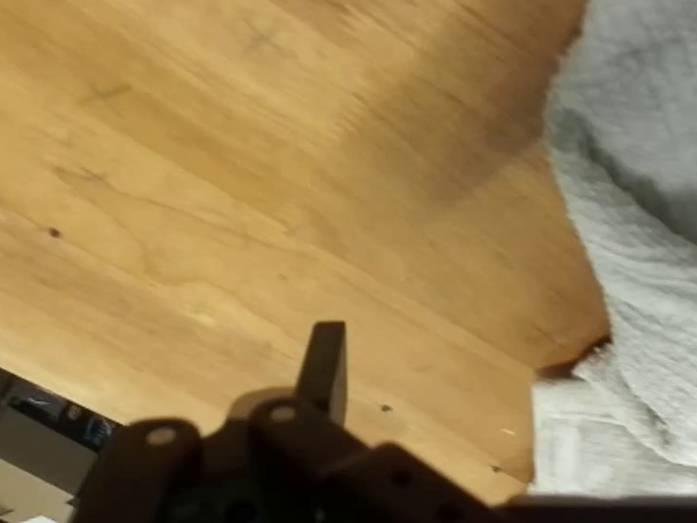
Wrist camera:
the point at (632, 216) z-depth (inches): 7
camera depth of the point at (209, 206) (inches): 10
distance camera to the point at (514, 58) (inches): 7
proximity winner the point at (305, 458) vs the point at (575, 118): point at (305, 458)
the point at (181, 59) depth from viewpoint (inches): 8
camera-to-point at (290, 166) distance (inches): 9
